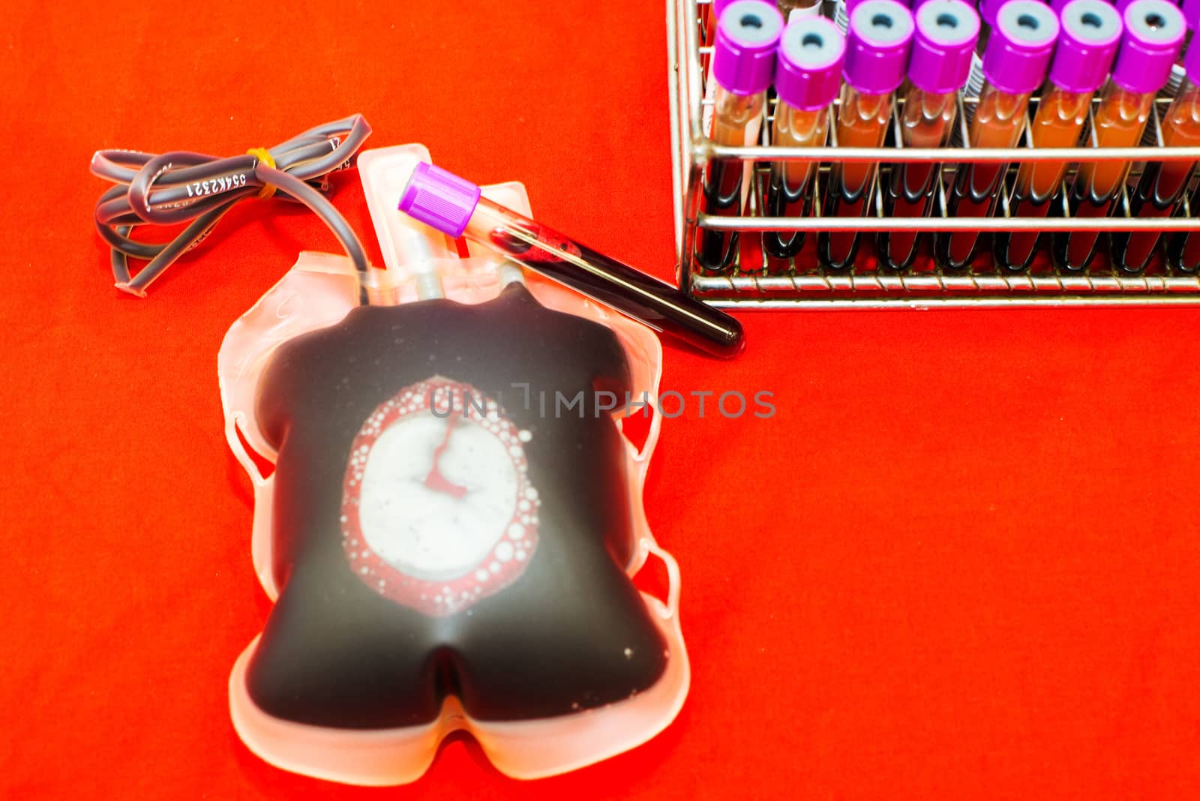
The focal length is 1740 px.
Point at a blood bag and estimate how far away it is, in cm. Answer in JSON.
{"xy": [444, 510], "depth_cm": 44.1}
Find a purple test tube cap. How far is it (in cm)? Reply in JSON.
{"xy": [809, 64], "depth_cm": 44.9}
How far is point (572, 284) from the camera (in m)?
0.508
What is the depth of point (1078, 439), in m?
0.515
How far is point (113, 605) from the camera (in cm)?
49.9
